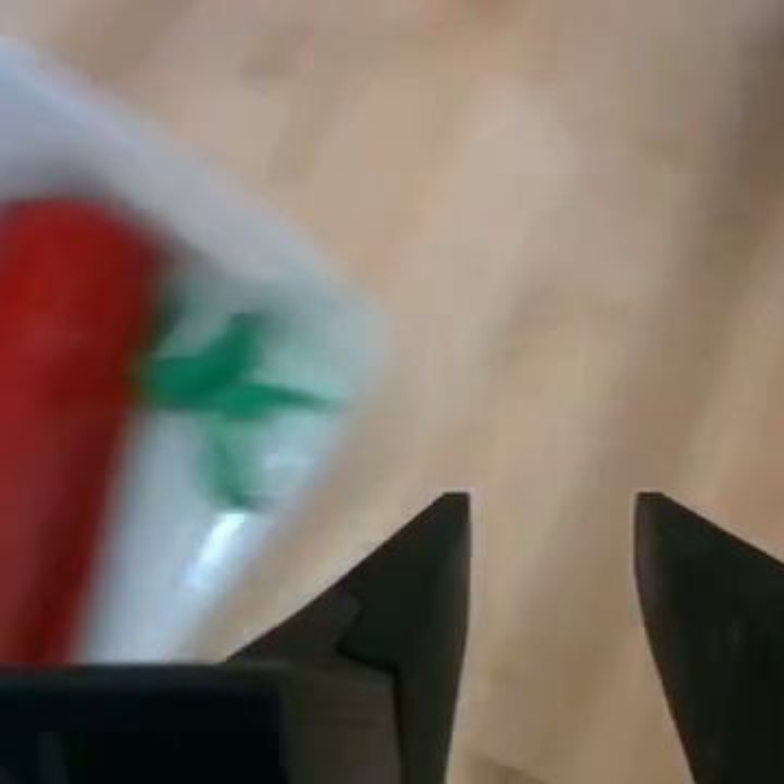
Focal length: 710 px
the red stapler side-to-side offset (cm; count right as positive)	-12.8
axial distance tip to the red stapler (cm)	6.0
